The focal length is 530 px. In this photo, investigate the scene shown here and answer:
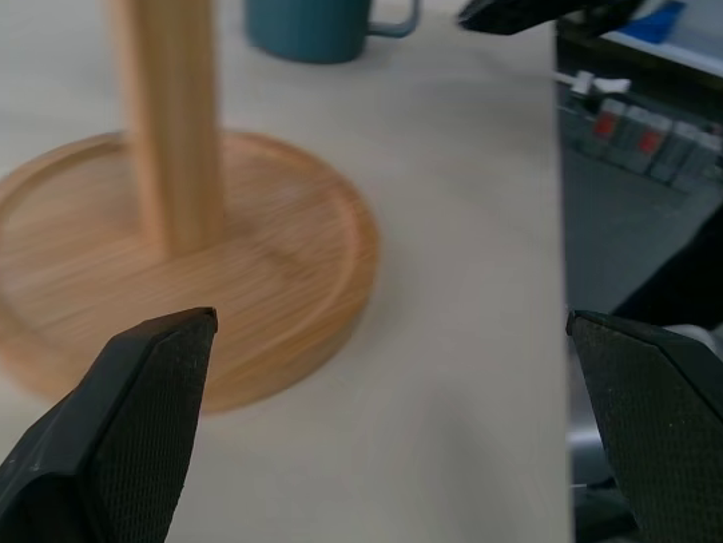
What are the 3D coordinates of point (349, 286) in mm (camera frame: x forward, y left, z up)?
(164, 4, -5)

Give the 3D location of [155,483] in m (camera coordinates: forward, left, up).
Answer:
(0.071, 0.028, -0.029)

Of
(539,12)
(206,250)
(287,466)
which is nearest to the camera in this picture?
(287,466)

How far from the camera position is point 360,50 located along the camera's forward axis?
326mm

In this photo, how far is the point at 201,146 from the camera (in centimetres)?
14.2

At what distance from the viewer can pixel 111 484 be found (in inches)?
2.37

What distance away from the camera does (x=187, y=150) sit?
0.461ft

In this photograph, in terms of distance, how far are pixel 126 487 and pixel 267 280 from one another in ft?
0.332

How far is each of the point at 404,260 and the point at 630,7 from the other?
0.206 m

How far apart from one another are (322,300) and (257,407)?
3.7cm

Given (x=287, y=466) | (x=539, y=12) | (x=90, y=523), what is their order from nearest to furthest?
(x=90, y=523) < (x=287, y=466) < (x=539, y=12)

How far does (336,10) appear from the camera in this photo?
0.988 feet

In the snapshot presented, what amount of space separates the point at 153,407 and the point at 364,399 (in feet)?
0.275

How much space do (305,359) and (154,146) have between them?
69mm

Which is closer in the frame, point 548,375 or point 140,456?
point 140,456

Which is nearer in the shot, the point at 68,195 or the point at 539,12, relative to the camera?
the point at 68,195

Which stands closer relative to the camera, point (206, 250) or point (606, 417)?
point (606, 417)

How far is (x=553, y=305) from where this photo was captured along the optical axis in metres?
0.192

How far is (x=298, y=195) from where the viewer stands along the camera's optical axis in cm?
19.5

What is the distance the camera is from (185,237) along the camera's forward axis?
158 millimetres

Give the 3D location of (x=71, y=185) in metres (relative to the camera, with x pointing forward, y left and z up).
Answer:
(0.179, 0.100, 0.030)

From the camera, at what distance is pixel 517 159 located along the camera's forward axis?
10.43 inches

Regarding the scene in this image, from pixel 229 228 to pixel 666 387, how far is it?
138 mm
